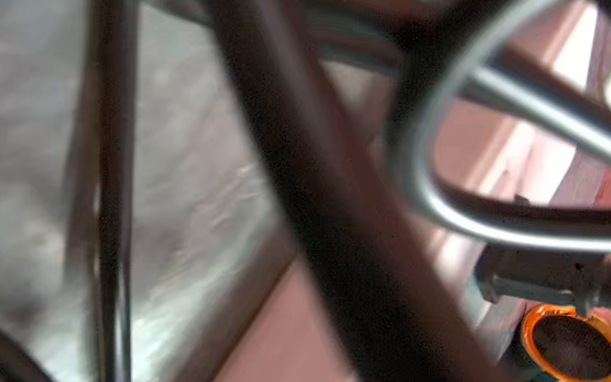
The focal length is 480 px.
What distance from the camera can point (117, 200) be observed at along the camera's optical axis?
0.257 ft

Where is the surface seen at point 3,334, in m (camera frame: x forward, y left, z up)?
(0.069, 0.047, -0.021)

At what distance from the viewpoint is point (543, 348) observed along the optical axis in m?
0.460

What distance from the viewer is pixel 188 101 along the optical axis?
0.083 meters

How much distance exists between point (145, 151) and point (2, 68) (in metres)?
0.028

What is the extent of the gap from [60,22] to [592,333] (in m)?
0.503

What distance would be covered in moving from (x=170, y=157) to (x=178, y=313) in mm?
35

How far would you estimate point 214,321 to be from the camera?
0.113m

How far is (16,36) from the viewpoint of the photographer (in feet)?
0.182

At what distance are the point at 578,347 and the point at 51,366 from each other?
0.470m

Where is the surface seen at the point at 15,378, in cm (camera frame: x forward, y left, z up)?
(7.1, 4.6, -2.8)

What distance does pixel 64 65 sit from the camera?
0.204ft

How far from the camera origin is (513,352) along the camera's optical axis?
0.472 metres

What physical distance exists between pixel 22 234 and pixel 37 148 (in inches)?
0.51

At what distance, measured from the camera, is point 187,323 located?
0.106m

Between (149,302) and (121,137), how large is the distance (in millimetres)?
35

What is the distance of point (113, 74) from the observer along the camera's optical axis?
2.71 inches

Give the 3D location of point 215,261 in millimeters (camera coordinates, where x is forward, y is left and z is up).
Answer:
(106, 20, -14)
